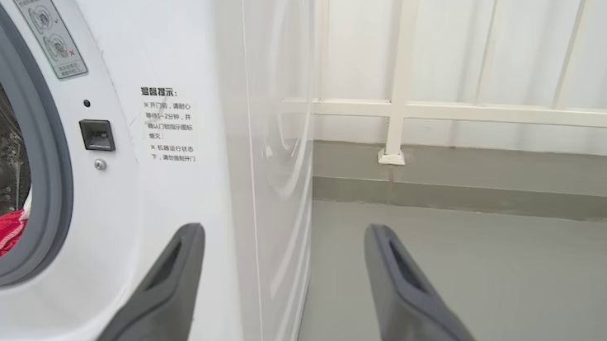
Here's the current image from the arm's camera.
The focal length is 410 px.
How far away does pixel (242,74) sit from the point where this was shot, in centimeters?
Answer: Approximately 26.5 cm.
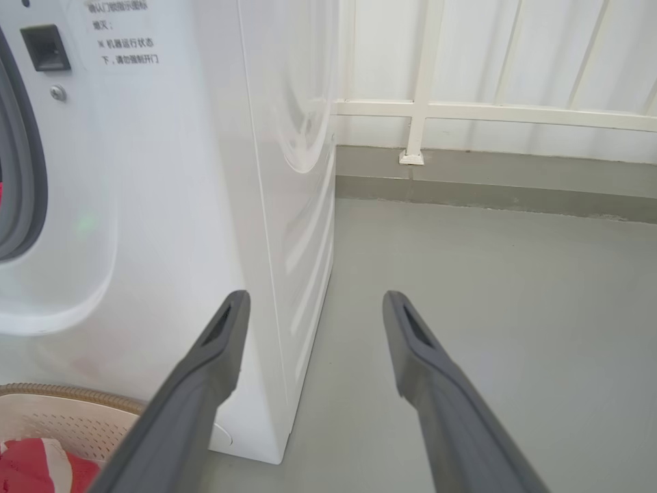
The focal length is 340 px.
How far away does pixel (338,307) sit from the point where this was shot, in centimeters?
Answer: Approximately 67.5 cm.
